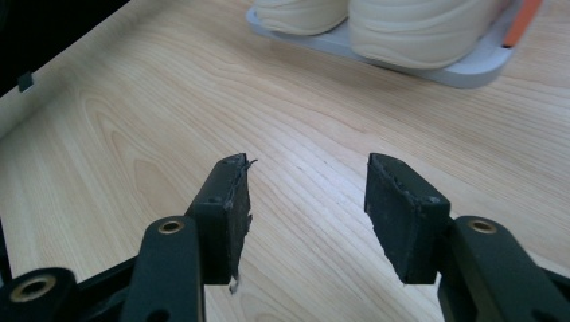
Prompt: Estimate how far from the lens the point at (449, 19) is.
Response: About 16.6 cm.

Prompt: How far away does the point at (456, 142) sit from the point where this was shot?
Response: About 17.7 cm.

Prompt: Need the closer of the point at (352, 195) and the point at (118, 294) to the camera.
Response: The point at (118, 294).

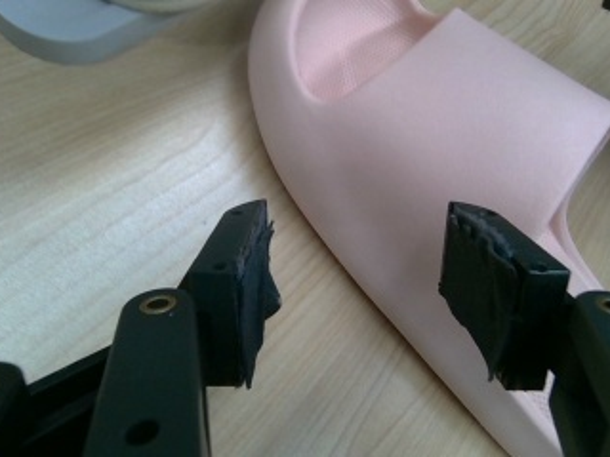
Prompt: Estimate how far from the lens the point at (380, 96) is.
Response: About 14.2 cm.

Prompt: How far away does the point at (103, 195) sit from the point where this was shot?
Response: About 14.4 cm.

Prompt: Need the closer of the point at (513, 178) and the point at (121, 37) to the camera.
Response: The point at (513, 178).

